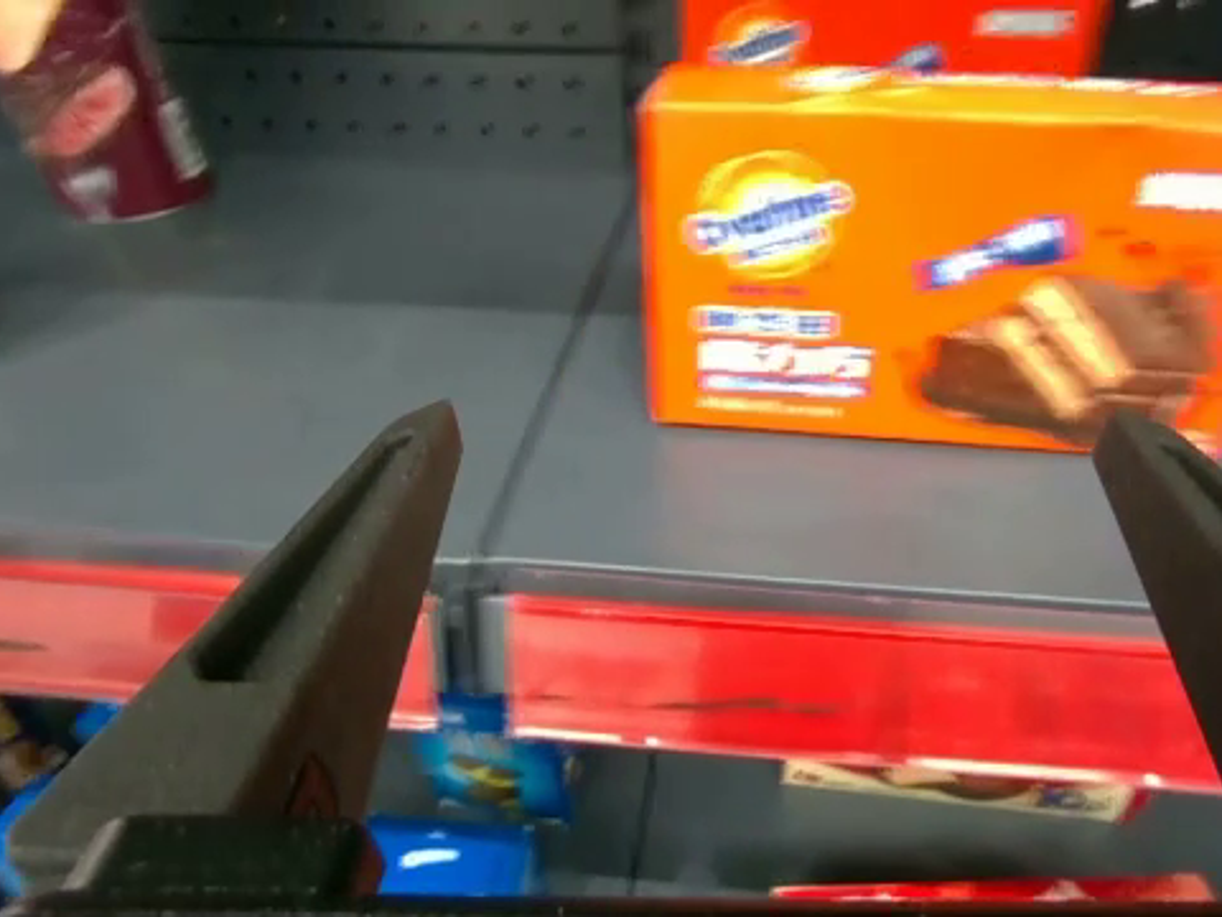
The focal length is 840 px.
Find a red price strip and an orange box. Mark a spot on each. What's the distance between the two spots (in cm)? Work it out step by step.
Red price strip: at (935, 676), depth ≈ 22.7 cm
Orange box: at (983, 255), depth ≈ 24.4 cm
Difference in the image plane ≈ 12.0 cm
Depth difference = 24.4 - 22.7 = 1.7 cm
Straight-line distance = sqrt(difference in the image plane^2 + depth difference^2) = sqrt(12.0^2 + 1.7^2) = 12.1 cm
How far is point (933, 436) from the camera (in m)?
0.278
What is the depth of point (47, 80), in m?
0.350
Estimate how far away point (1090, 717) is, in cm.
22.8
